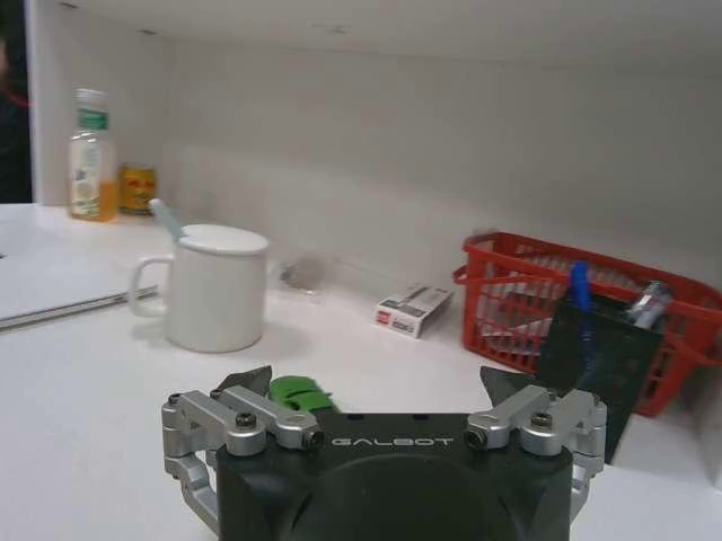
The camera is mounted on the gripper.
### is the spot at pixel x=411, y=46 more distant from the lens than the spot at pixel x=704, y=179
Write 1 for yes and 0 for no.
1

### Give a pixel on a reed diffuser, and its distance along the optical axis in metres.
not in view

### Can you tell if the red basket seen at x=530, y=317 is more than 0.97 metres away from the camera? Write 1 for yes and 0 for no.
0

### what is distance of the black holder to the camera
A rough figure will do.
approx. 0.32 metres

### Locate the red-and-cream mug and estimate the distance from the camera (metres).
not in frame

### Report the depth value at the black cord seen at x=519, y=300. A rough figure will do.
can't see any black cord

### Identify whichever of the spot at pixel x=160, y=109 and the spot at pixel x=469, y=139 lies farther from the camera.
the spot at pixel x=160, y=109

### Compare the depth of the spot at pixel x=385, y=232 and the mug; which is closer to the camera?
the mug

